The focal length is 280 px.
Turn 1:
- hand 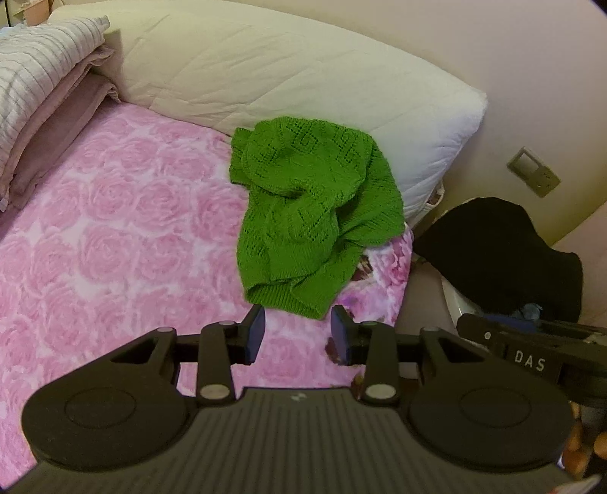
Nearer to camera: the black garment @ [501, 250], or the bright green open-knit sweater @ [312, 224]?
the bright green open-knit sweater

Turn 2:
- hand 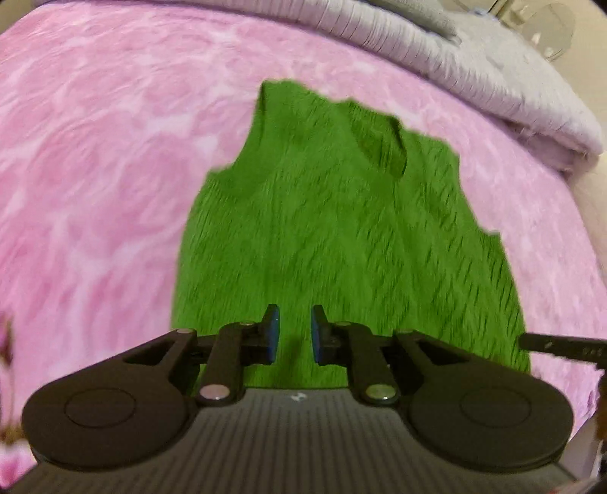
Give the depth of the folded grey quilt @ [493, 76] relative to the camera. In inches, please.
20.2 inches

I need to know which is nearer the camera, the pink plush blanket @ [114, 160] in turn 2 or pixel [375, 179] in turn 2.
the pink plush blanket @ [114, 160] in turn 2

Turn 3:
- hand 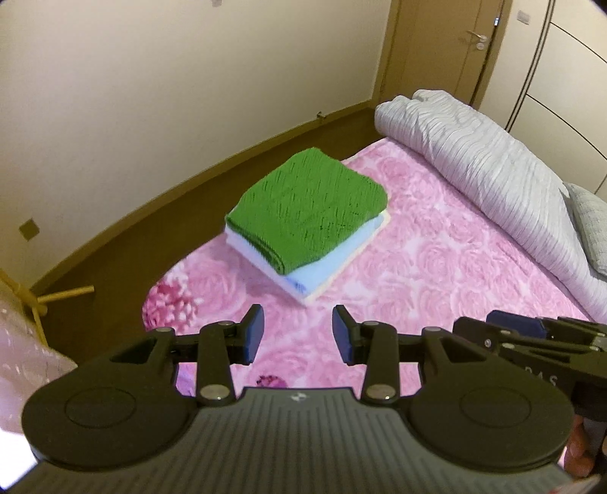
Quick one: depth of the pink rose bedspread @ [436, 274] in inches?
23.7 inches

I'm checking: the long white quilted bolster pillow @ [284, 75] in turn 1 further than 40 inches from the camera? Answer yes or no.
no

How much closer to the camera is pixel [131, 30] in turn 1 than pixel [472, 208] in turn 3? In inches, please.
12.4 inches

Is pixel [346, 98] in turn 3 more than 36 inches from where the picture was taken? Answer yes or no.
yes

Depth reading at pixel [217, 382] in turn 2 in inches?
2.5 inches

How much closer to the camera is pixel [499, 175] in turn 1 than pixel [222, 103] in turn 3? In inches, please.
21.9 inches

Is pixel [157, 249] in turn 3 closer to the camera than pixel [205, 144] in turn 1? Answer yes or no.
no

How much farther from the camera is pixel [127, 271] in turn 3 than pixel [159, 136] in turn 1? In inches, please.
21.7 inches

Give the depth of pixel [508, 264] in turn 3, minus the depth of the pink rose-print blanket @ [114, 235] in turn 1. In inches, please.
7.4 inches

